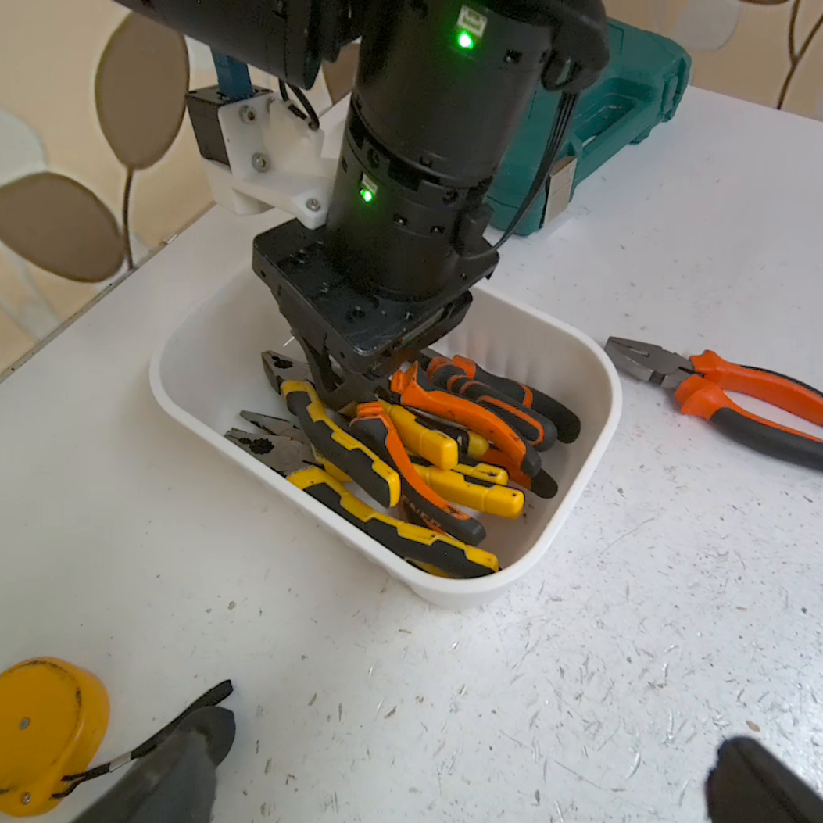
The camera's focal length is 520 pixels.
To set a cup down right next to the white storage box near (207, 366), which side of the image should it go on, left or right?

Left.

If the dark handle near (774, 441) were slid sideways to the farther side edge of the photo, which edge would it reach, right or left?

Left.

